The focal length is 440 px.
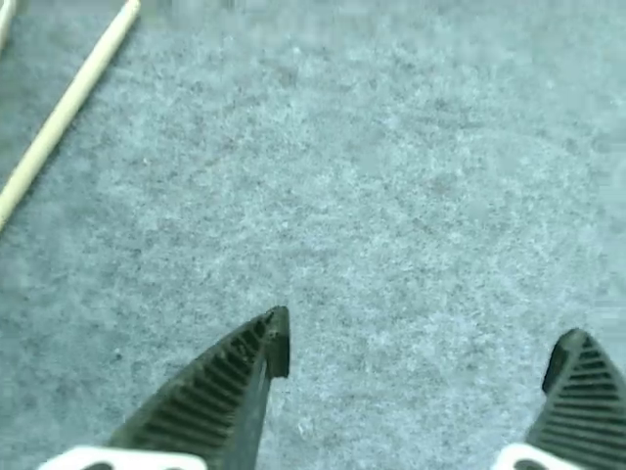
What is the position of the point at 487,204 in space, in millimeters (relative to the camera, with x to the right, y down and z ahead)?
(67, -13, 177)

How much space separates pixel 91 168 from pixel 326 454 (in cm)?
13.2

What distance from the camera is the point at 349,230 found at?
0.169m

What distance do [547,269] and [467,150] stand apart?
57mm

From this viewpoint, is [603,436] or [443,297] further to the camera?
[443,297]

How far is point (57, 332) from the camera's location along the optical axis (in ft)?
0.496

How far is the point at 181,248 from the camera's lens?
0.528ft

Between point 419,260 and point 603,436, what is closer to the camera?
point 603,436

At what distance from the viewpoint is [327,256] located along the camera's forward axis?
16.6 centimetres

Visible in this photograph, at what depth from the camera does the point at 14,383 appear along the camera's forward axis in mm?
147

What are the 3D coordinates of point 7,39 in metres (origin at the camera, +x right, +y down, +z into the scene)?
(-0.122, -0.076, 0.170)

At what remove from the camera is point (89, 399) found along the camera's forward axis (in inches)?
5.83

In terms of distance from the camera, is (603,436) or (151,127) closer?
(603,436)

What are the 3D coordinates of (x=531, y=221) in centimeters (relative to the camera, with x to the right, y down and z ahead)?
(8.4, -0.6, 17.8)

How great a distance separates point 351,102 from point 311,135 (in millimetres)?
22

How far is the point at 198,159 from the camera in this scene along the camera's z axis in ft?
0.552

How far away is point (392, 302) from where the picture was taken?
0.165m

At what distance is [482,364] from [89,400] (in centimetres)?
13.8

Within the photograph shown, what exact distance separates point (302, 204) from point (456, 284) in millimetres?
66

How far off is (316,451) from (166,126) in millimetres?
130

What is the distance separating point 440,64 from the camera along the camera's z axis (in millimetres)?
187
